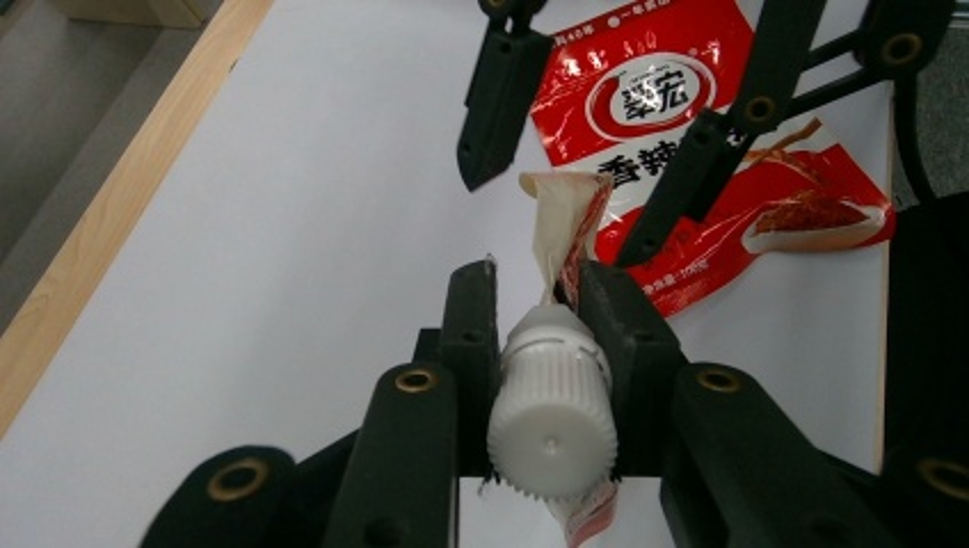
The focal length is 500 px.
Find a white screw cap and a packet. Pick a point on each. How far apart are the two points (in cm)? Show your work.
White screw cap: pixel (549, 428), depth ≈ 7.3 cm
Packet: pixel (647, 62), depth ≈ 33.7 cm
Offset across the image ≈ 19.6 cm
Depth offset = 33.7 - 7.3 = 26.4 cm
Distance = √(offset across the image² + depth offset²) = √(19.6² + 26.4²) = 32.9 cm
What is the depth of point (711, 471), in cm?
5.8
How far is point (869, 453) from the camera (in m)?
0.23
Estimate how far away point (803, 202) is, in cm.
25.8
